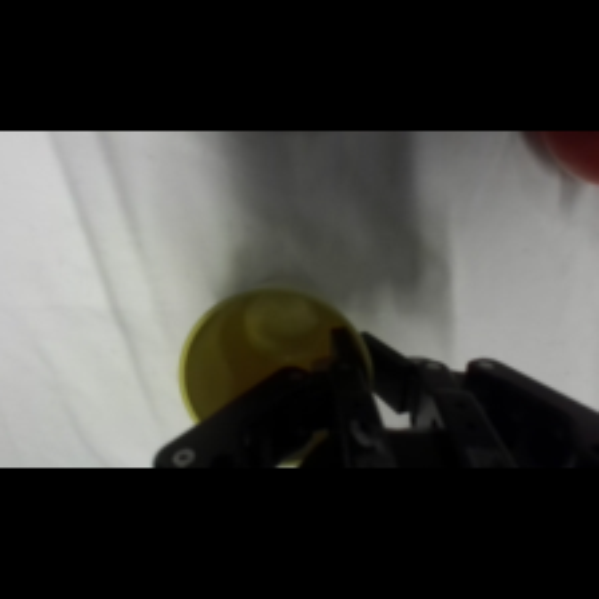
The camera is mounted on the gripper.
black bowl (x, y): black bowl not visible
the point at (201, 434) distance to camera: 8.8 centimetres
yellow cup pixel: (260, 359)
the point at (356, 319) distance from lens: 20.5 centimetres
